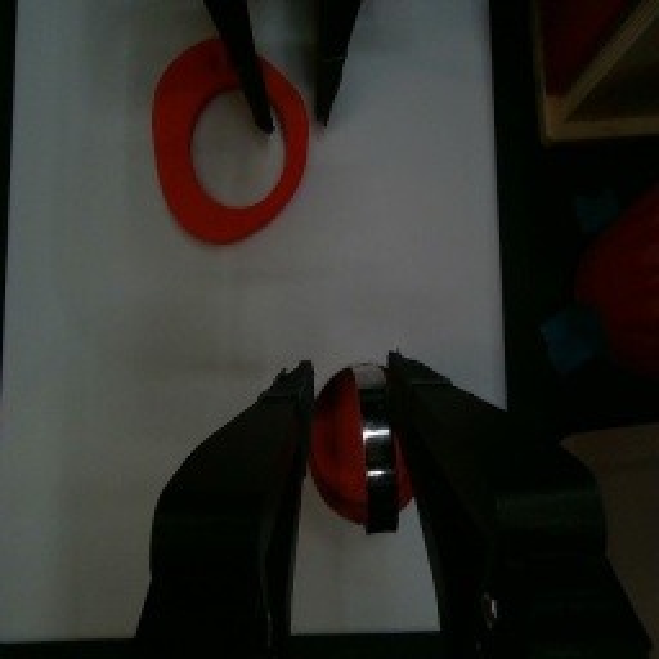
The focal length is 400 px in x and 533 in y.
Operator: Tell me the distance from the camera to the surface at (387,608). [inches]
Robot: About 8.3 inches from the camera.
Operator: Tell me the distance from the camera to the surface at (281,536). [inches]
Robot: About 4.2 inches from the camera.
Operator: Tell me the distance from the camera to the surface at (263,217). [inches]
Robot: About 8.6 inches from the camera.
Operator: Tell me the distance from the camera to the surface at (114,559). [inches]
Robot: About 8.0 inches from the camera.
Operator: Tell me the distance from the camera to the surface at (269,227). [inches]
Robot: About 8.6 inches from the camera.
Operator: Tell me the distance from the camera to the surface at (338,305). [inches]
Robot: About 8.5 inches from the camera.
